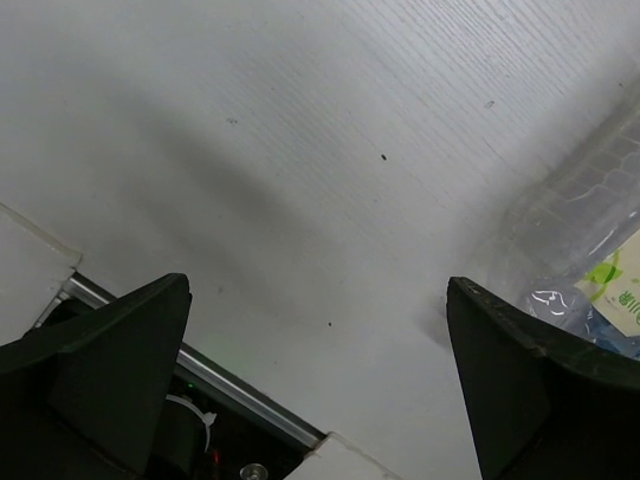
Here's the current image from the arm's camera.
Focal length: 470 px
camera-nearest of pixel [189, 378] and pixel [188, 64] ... pixel [188, 64]
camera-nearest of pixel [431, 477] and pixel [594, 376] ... pixel [594, 376]
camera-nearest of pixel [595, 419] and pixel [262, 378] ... pixel [595, 419]
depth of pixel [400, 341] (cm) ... 31.3
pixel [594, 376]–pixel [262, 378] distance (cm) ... 27.4
